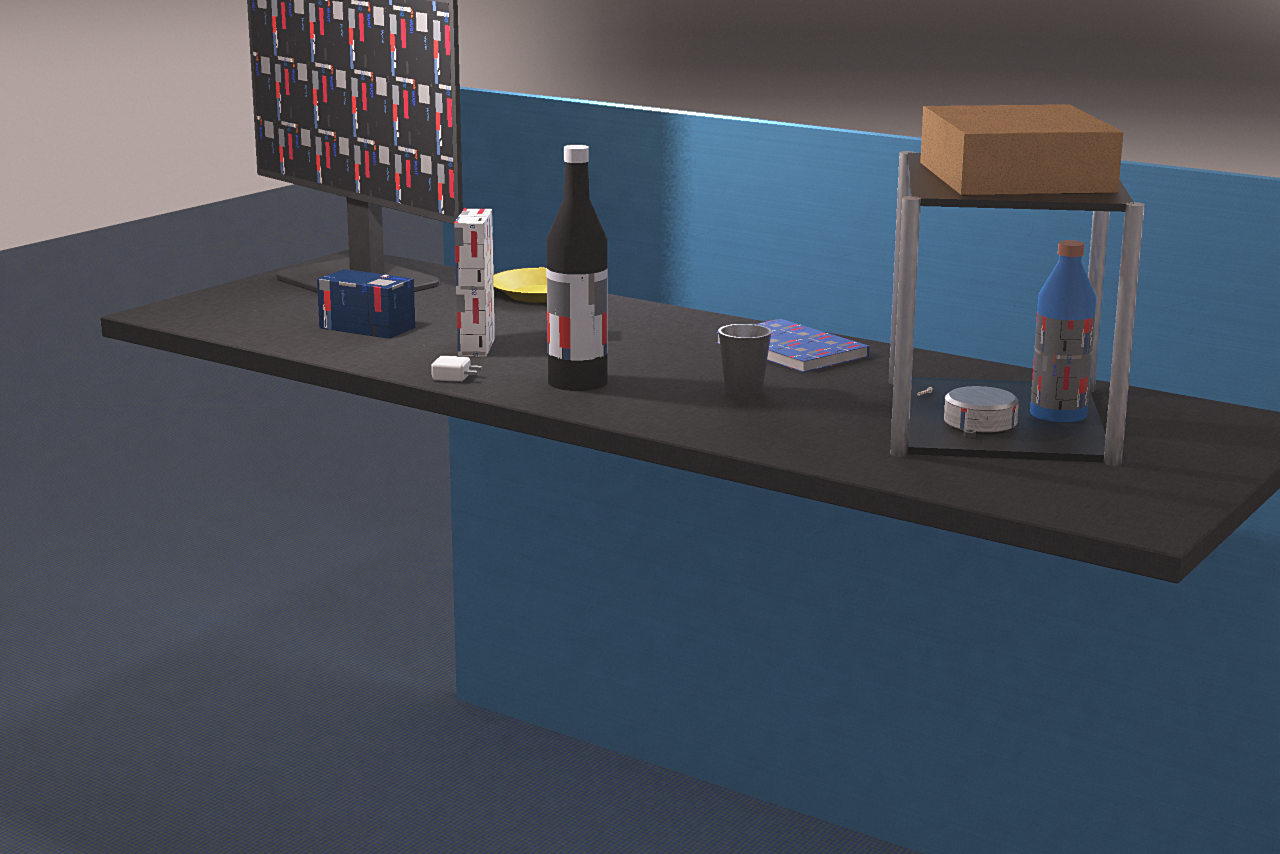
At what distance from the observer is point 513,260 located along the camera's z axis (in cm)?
328.2

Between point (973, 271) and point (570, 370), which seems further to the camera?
point (973, 271)

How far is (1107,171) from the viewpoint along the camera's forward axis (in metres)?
2.116

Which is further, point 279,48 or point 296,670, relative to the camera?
point 296,670

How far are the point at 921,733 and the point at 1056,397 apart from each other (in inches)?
37.53

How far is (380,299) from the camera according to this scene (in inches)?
103.26

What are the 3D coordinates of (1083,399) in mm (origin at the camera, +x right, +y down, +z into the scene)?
(525, -33, 2272)

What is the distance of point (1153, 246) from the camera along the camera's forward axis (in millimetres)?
2634

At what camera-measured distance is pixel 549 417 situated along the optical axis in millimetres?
2314

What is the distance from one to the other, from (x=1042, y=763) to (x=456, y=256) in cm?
121.3

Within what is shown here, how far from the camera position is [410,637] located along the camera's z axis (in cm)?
390.3

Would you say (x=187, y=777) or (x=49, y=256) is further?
(x=49, y=256)

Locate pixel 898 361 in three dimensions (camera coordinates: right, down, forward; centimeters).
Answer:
(28.9, -7.3, 214.5)

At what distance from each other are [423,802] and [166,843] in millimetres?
428

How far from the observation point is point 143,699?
3.633 m

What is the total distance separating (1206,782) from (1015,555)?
0.426m

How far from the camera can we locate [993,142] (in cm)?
209.3
